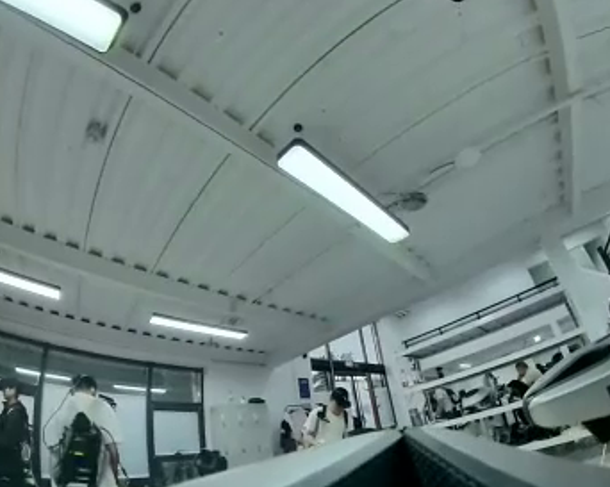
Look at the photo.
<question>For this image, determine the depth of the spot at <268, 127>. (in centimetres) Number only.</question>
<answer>184</answer>
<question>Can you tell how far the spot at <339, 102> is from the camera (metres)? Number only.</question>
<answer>1.70</answer>
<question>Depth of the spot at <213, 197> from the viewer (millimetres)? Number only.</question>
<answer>2259</answer>
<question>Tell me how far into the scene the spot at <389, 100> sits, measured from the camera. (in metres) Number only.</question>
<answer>1.67</answer>
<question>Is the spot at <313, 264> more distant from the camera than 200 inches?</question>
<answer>No</answer>
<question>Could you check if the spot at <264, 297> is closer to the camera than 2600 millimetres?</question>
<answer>No</answer>
